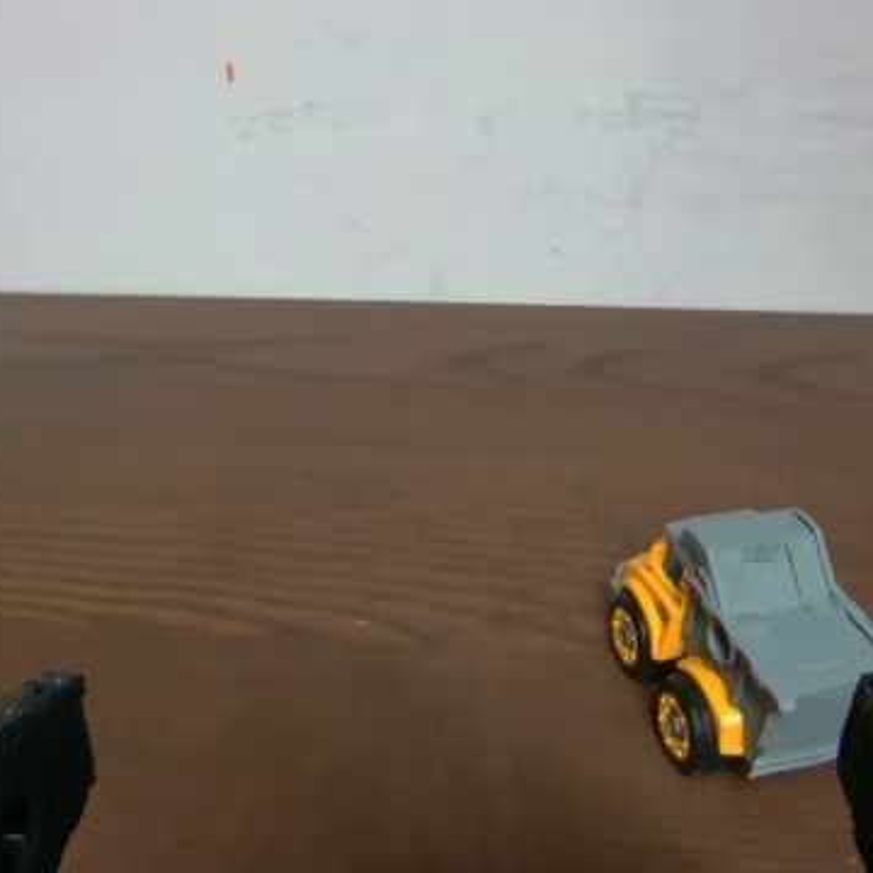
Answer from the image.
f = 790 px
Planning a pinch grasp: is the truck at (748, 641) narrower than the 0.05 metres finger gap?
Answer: no
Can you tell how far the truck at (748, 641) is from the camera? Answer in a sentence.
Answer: The depth is 0.243 metres.
